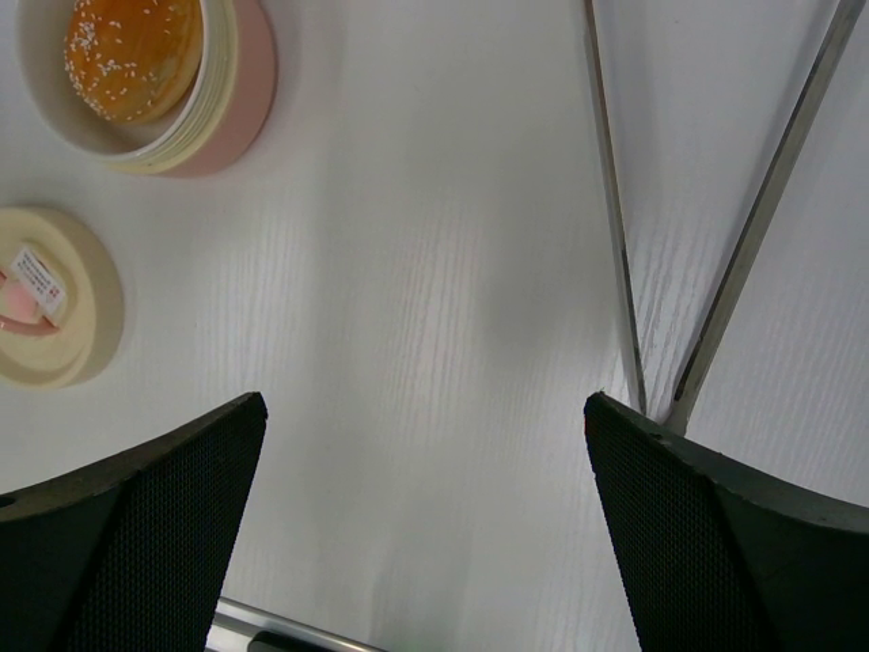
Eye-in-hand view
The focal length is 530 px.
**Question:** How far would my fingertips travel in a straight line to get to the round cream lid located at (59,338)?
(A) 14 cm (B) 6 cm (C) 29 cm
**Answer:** C

